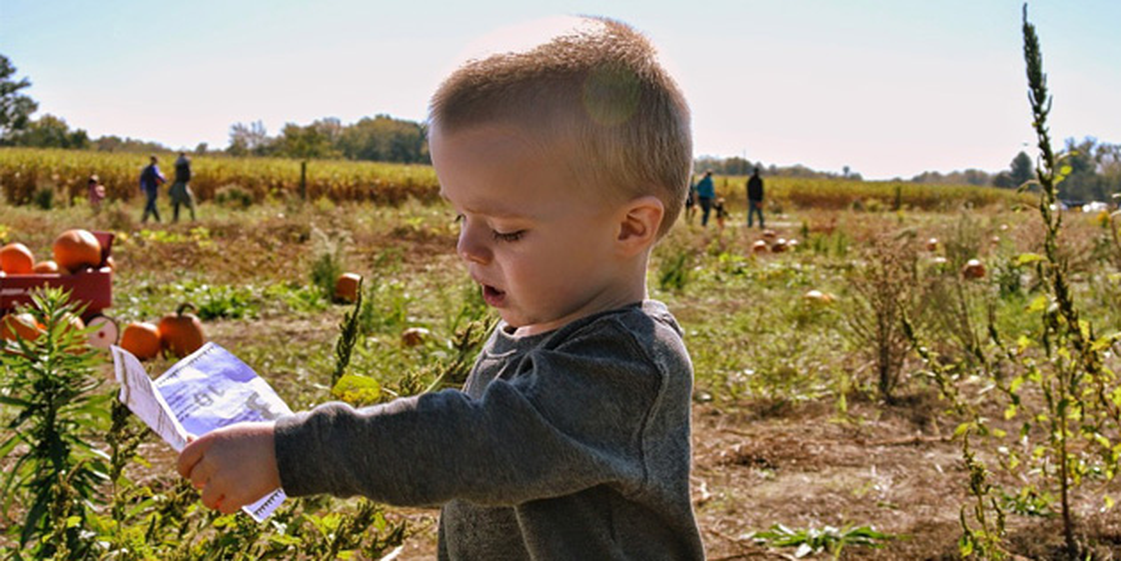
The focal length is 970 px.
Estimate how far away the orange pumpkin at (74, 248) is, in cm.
617.2
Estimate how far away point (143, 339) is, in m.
5.89
